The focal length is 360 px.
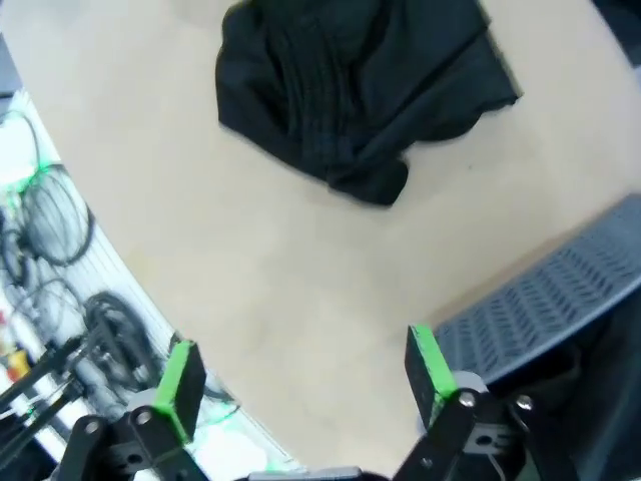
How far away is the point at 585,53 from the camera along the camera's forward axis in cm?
23.6

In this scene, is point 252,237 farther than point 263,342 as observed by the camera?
No

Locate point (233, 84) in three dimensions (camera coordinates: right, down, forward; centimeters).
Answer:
(-7.8, -14.6, 30.0)

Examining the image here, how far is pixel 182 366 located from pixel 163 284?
0.339 meters

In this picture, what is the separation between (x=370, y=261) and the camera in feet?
1.154

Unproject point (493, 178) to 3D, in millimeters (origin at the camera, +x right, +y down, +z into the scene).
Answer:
(155, -62, 299)

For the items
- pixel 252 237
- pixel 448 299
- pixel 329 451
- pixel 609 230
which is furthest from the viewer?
pixel 329 451

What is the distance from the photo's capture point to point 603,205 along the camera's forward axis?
10.90 inches

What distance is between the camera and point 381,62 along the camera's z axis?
252 mm

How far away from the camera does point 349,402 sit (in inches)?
16.34

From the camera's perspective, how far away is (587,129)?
0.853 ft

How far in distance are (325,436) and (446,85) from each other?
0.432 m

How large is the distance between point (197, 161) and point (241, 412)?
0.510 metres

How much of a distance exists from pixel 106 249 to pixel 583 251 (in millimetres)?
743

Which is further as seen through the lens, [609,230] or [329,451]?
[329,451]

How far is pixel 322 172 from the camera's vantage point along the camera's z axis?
319mm

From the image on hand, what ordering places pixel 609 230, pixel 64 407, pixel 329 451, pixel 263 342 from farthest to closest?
pixel 64 407, pixel 329 451, pixel 263 342, pixel 609 230

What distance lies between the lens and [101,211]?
415mm

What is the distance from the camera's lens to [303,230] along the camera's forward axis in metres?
0.358

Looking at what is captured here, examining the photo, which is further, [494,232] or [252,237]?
[252,237]

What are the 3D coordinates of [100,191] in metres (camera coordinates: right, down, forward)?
(-0.282, -0.071, 0.406)

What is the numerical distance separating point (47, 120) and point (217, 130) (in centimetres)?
30.2

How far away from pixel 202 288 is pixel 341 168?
0.755 ft
